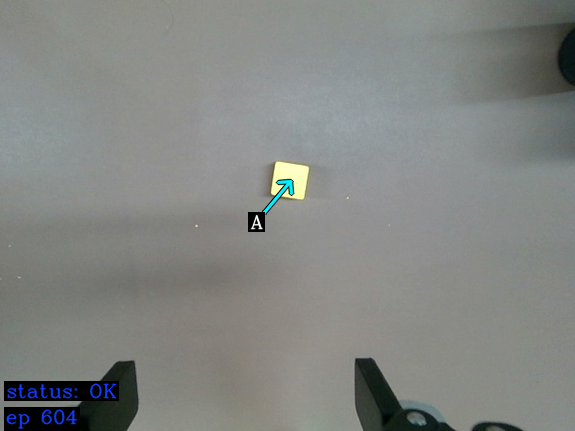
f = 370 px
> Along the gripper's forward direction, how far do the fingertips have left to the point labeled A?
about 401 mm
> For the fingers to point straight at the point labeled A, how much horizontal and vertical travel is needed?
right: 45 mm; up: 88 mm
